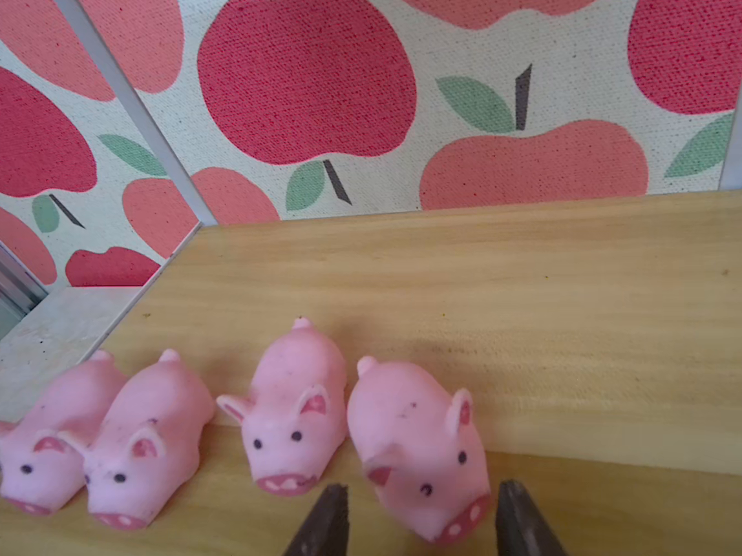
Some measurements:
| the pink pig at (x=412, y=427) in-plane TCP correction | Left 0.0 inches and up 0.1 inches |
| the pink pig at (x=412, y=427) ahead of fingertips along the gripper's axis | 0.7 inches |
